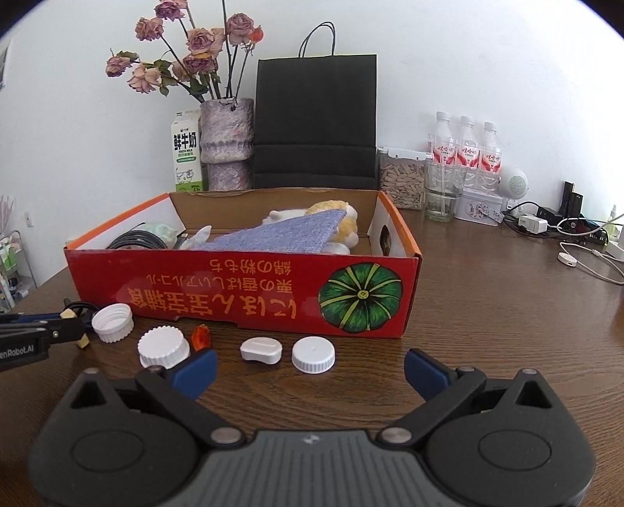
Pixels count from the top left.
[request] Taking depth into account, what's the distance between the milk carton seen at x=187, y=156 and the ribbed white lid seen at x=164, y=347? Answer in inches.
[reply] 22.8 inches
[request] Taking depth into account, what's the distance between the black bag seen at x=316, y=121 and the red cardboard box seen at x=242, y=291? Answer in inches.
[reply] 18.0 inches
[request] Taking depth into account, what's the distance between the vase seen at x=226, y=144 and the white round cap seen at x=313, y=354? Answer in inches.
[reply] 21.1 inches
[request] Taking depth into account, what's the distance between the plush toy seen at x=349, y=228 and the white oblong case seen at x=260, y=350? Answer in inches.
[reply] 7.0 inches
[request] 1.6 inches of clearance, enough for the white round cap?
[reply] yes
